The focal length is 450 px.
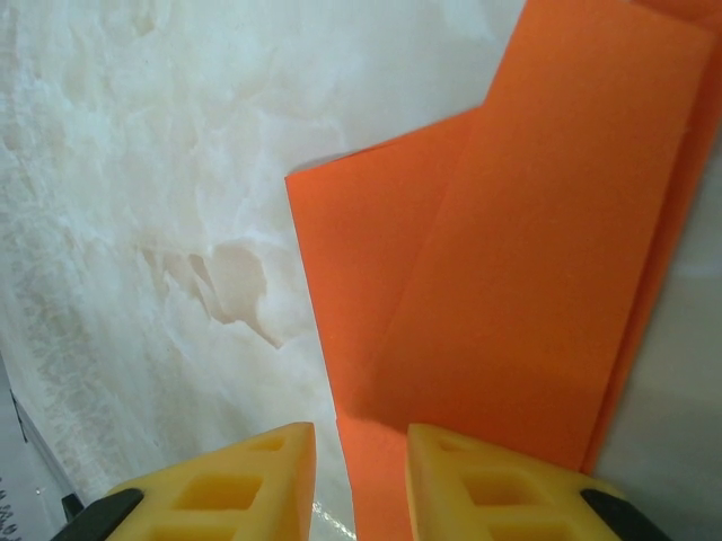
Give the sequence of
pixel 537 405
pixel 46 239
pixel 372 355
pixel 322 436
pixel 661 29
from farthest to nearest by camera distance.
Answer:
pixel 46 239
pixel 322 436
pixel 372 355
pixel 537 405
pixel 661 29

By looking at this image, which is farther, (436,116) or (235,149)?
(235,149)

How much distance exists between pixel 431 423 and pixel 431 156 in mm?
50

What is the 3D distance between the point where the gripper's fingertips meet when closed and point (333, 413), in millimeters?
17

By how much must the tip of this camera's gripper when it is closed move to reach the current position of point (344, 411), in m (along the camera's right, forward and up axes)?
(-0.005, 0.010, 0.004)

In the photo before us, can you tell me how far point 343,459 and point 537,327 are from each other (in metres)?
0.066

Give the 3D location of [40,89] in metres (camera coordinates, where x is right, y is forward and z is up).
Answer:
(-0.144, 0.196, 0.083)

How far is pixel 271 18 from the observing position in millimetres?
90

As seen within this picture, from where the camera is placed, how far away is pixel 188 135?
12.3 centimetres

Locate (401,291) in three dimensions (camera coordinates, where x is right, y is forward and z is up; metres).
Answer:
(0.007, 0.082, -0.003)

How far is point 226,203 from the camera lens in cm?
11.8

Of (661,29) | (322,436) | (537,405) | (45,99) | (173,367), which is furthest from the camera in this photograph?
(45,99)

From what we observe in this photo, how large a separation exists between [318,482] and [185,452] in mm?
91

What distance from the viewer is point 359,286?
9.0 centimetres

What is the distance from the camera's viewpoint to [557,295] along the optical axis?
2.47 inches

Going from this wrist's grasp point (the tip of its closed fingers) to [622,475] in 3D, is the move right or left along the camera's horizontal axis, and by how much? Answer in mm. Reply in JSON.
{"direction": "right", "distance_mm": 38}

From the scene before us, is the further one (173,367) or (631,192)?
(173,367)

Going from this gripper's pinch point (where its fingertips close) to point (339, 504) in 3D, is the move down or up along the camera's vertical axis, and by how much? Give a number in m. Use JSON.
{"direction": "down", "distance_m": 0.026}

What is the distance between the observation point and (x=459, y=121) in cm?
6.8

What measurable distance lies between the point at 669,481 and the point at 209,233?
11.7cm

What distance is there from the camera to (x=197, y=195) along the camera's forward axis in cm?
12.7

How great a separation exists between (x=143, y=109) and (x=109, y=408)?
0.185m

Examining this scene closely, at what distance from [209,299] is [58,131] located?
0.413 ft

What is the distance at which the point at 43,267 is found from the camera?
0.272 meters

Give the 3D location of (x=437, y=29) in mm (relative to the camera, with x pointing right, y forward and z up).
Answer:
(12, 67, 38)

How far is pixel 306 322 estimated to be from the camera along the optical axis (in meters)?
0.107

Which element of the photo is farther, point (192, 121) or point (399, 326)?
point (192, 121)
